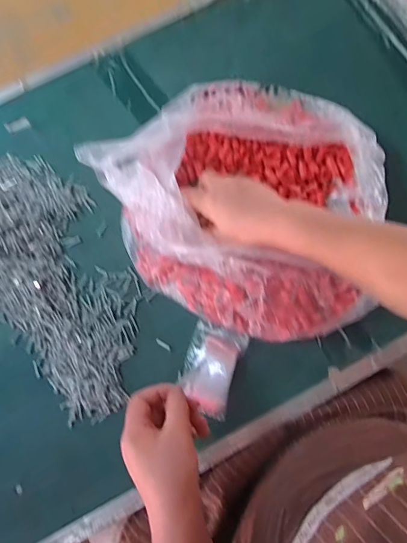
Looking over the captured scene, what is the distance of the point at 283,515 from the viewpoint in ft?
1.25

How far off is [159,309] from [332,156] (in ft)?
0.98

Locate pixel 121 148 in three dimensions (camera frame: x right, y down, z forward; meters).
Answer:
(-0.096, -0.144, 0.496)

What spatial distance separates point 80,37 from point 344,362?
176.1 centimetres

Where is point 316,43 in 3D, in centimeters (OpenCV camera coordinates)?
(17.0, -34.1, 63.2)

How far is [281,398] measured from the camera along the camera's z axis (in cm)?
52.0

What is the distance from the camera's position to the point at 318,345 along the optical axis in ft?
1.70

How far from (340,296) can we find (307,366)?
0.309ft

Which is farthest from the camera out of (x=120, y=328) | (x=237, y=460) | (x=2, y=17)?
(x=2, y=17)

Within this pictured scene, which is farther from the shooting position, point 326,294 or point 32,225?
point 32,225

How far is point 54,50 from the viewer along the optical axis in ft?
5.64

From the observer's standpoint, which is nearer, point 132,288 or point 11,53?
point 132,288

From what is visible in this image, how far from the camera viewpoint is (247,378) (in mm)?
522

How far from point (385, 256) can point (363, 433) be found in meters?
0.19

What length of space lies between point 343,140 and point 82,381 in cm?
44.6

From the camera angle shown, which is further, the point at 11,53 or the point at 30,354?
the point at 11,53

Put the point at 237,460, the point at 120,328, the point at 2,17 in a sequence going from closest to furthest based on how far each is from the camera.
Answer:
the point at 237,460, the point at 120,328, the point at 2,17

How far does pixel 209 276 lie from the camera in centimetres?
51.2

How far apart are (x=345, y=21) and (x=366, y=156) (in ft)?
0.85

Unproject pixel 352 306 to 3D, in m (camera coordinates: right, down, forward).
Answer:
(0.178, 0.041, 0.504)

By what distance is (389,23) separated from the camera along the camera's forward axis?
0.63 metres

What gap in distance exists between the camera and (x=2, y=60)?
66.79 inches

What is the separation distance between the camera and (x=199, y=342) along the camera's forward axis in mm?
523
